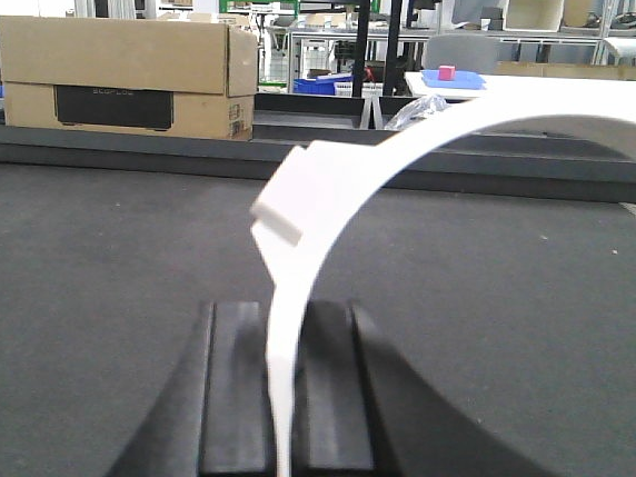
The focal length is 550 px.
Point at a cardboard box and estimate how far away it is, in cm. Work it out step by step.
Pixel: (108, 76)
Edges: (1, 70), (255, 82)
Size in the image = √((255 − 1)² + (82 − 70)²) = 254 px
True size ≈ 50.2 cm
Distance from the camera = focal length × true size / size in the image = 550 × 50.2 / 254 = 108.7 cm
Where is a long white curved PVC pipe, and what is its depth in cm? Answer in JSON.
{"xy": [323, 182], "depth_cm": 11.5}
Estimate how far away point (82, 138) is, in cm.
109.1
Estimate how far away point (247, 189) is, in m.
1.02
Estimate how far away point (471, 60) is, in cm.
306.3
